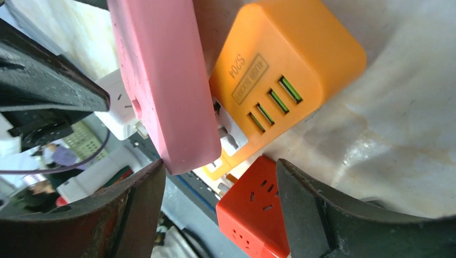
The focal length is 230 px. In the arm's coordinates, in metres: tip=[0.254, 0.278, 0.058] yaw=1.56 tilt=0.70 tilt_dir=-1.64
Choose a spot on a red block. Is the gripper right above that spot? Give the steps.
Red block: at (249, 209)
Spot straight below the gripper: (232, 152)
Gap right in the image ≈ 0.024 m
Gap up in the image ≈ -0.037 m
Image right, in the arm's axes = (cos(yaw), sin(yaw)) = (cos(1.56), sin(1.56)) = (0.011, 1.000)
Image up, in the arm's axes = (-sin(yaw), cos(yaw)) = (-1.000, 0.011)
Move = gap right × image right + gap up × image up = 0.024 × (0.011, 1.000) + (-0.037) × (-1.000, 0.011) = (0.037, 0.024) m
New position = tip + move = (0.254, 0.278) + (0.037, 0.024) = (0.291, 0.302) m
Distance to move = √(0.037² + 0.024²) = 0.044 m
Lined up (within 0.02 m)? 0.044 ≥ 0.02, so no
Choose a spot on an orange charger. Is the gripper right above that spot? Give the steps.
Orange charger: at (292, 58)
Spot straight below the gripper: (232, 152)
Gap right in the image ≈ 0.026 m
Gap up in the image ≈ 0.080 m
Image right, in the arm's axes = (cos(yaw), sin(yaw)) = (cos(1.56), sin(1.56)) = (0.011, 1.000)
Image up, in the arm's axes = (-sin(yaw), cos(yaw)) = (-1.000, 0.011)
Move = gap right × image right + gap up × image up = 0.026 × (0.011, 1.000) + 0.080 × (-1.000, 0.011) = (-0.080, 0.027) m
New position = tip + move = (0.254, 0.278) + (-0.080, 0.027) = (0.174, 0.305) m
Distance to move = √((-0.080)² + 0.027²) = 0.084 m
Lined up (within 0.02 m)? 0.084 ≥ 0.02, so no
